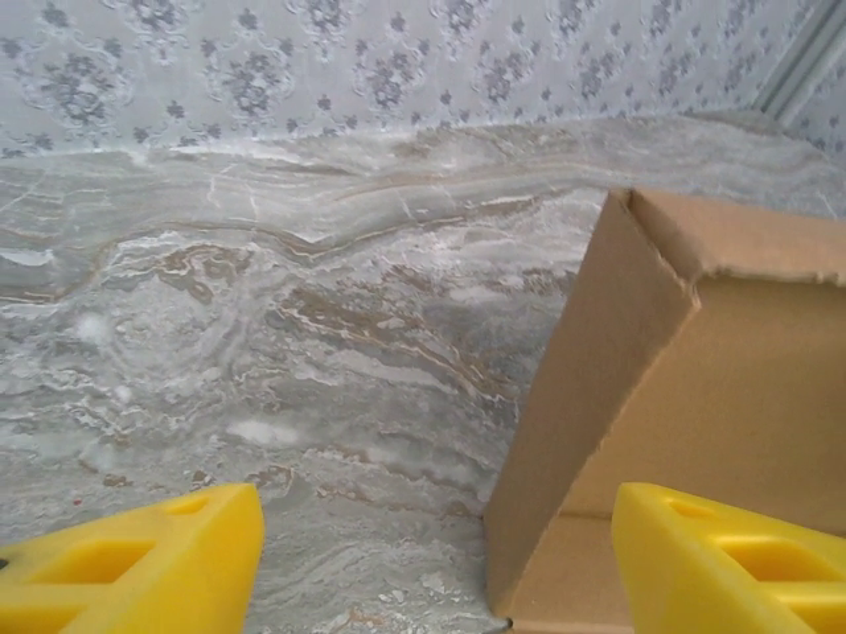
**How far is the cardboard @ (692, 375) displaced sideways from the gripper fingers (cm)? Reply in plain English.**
Probably 6.0 cm to the right.

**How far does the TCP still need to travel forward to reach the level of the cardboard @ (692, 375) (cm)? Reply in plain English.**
About 3.6 cm, forward only.

